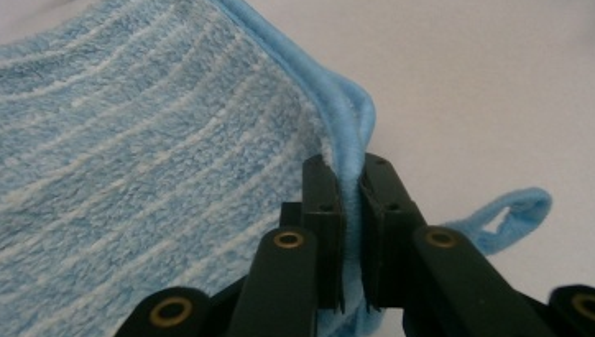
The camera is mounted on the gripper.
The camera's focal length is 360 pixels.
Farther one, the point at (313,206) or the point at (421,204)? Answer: The point at (421,204).
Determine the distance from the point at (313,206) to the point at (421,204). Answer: Around 9.4 cm.
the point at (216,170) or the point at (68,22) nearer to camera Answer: The point at (216,170).
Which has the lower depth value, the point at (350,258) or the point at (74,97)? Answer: The point at (350,258).
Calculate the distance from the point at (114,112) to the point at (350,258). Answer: Around 11.0 cm.
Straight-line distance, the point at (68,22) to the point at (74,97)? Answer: Around 5.3 cm.
